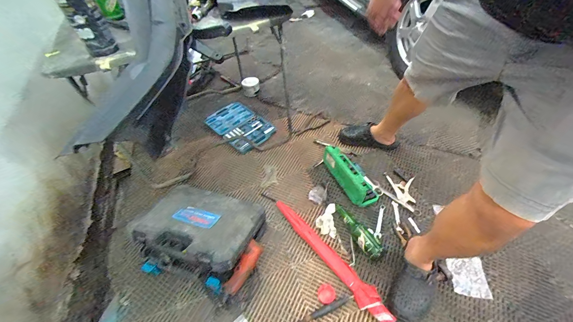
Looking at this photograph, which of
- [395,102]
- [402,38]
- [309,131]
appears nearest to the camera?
[395,102]

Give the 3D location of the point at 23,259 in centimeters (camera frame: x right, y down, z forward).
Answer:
(-95.0, 35.6, 92.1)

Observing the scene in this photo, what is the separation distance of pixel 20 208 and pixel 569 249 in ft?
6.309

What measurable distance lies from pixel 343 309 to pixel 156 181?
0.972 m

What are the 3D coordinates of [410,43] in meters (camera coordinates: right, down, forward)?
(0.742, -0.704, 1.528)

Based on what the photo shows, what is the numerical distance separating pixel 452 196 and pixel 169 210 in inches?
44.24

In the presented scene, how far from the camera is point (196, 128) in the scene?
1.517 metres

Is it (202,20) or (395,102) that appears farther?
(395,102)

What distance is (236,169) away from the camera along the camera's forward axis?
3.995ft

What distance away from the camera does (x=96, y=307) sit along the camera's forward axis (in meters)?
0.989

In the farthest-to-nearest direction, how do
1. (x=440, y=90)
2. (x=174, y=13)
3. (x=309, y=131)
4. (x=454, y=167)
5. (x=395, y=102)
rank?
(x=309, y=131), (x=454, y=167), (x=395, y=102), (x=174, y=13), (x=440, y=90)

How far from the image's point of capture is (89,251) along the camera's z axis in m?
1.100

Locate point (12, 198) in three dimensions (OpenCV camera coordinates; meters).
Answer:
(-0.944, 0.128, 0.879)

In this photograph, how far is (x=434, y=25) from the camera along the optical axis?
0.628 meters

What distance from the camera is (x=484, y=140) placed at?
1222mm

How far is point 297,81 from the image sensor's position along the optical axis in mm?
1680

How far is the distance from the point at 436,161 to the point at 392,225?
1.383 feet

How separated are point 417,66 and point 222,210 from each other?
80.1 cm

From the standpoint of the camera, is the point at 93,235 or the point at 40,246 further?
the point at 93,235

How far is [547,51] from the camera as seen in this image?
0.427 metres

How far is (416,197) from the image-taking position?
3.538 ft

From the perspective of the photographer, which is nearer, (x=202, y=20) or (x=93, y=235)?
(x=202, y=20)

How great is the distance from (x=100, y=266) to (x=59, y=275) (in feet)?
0.595
